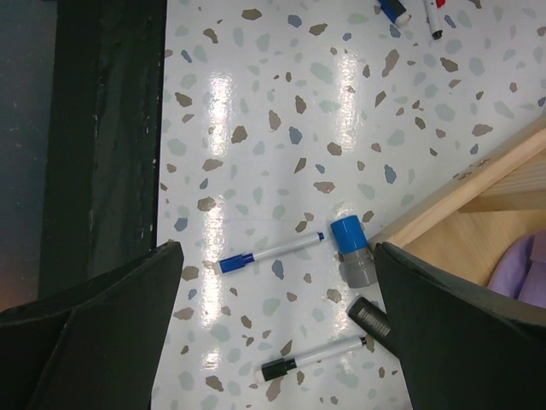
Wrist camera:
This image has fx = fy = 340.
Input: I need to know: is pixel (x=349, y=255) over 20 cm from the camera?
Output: yes
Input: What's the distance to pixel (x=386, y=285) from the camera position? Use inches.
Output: It's 5 in away.
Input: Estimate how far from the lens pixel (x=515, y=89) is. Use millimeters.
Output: Its depth is about 338 mm.
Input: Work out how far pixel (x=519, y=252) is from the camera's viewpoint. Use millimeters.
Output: Around 314 mm.
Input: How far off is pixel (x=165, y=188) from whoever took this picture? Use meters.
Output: 0.34 m or so.
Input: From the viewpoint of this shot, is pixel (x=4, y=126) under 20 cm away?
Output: no
